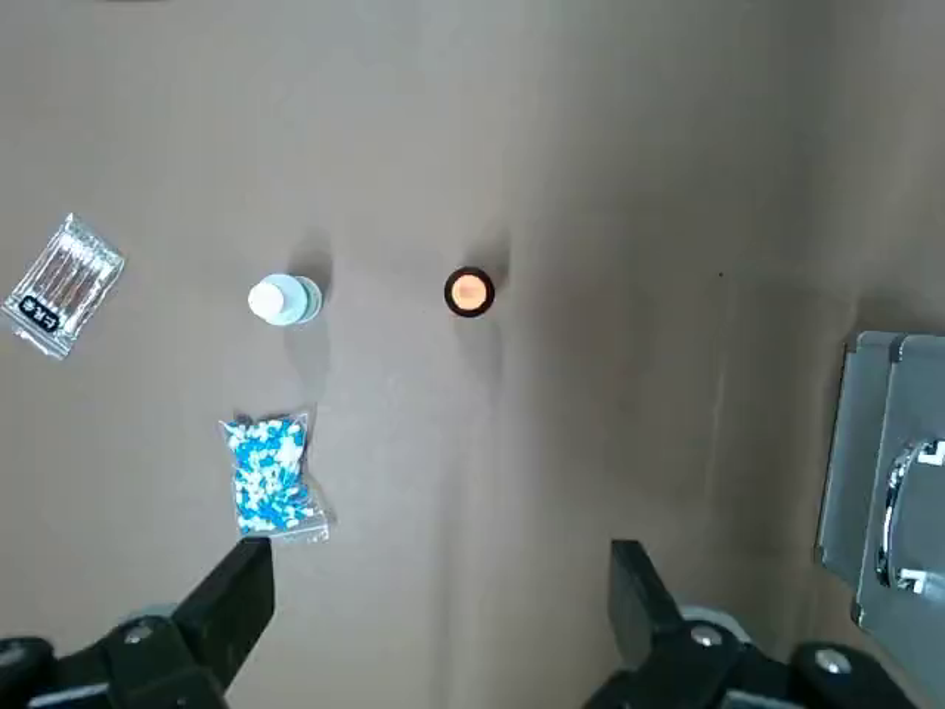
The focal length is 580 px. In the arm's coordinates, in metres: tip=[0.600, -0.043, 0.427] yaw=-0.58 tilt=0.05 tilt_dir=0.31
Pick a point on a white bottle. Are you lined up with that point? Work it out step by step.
White bottle: at (284, 299)
Going straight down, the gripper lands at: (460, 376)
Gap right in the image ≈ -0.147 m
Gap up in the image ≈ 0.076 m
Image right, in the arm's axes = (cos(yaw), sin(yaw)) = (cos(-0.58), sin(-0.58)) = (0.836, -0.548)
Image up, in the arm's axes = (-sin(yaw), cos(yaw)) = (0.548, 0.836)
Move = gap right · image right + gap up · image up = -0.147 · (0.836, -0.548) + 0.076 · (0.548, 0.836) = (-0.081, 0.144) m
Target = tip + move = (0.600, -0.043) + (-0.081, 0.144) = (0.519, 0.101) m
Distance to move = √((-0.081)² + 0.144²) = 0.165 m
Lined up (within 0.02 m)? 0.165 ≥ 0.02, so no
